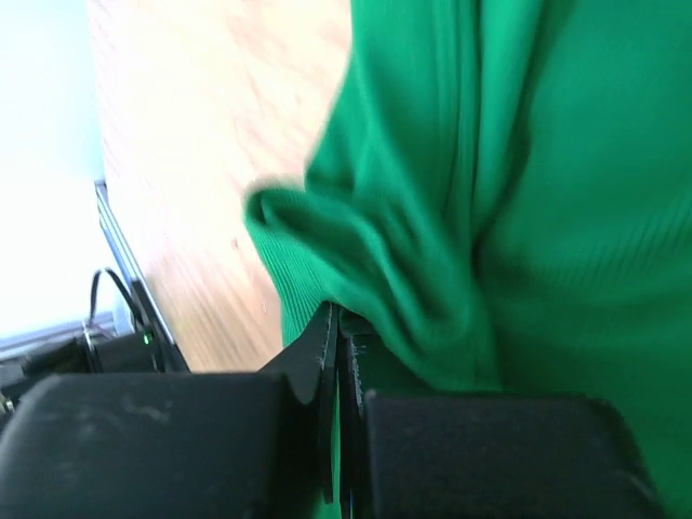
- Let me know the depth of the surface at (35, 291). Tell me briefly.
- 69.9 centimeters from the camera.
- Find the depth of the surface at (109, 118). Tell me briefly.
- I'd say 48.1 centimeters.
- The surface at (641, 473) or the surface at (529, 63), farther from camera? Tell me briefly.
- The surface at (529, 63) is farther.
